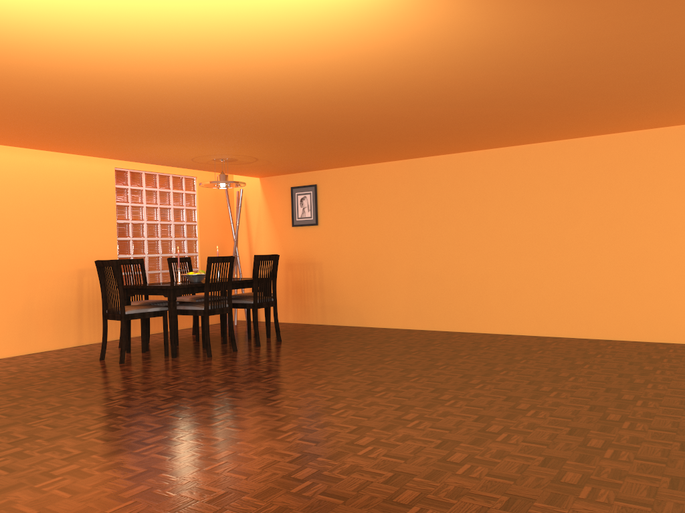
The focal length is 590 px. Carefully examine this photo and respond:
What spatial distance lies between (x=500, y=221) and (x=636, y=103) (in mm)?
1778

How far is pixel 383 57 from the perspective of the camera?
2777 millimetres

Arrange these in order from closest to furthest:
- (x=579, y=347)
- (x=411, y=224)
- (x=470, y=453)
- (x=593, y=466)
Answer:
1. (x=593, y=466)
2. (x=470, y=453)
3. (x=579, y=347)
4. (x=411, y=224)

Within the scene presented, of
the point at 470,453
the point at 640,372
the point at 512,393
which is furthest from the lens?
the point at 640,372

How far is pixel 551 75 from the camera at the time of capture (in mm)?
3169

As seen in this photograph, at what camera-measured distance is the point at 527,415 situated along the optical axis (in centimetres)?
282

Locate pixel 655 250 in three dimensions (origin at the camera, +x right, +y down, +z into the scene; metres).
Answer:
(2.50, -0.05, 4.75)

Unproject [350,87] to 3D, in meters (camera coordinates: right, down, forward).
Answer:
(0.04, -0.93, 3.28)

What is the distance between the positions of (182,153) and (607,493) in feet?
14.2

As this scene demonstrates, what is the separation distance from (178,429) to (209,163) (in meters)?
3.58

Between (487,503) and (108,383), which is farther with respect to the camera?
(108,383)

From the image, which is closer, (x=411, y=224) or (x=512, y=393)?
(x=512, y=393)

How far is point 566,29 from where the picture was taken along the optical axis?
249 cm

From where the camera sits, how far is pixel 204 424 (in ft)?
9.32

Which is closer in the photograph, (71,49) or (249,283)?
(71,49)

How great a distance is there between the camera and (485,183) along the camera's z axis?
5515mm

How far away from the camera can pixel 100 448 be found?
8.30 ft

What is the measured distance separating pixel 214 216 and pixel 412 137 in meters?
3.07

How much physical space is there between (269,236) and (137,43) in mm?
4539

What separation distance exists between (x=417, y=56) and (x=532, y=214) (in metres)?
2.90

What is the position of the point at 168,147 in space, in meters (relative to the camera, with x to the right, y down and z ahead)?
(-1.45, -0.90, 4.92)

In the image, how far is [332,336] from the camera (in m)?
5.67

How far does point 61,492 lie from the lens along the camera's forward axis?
2.06 meters
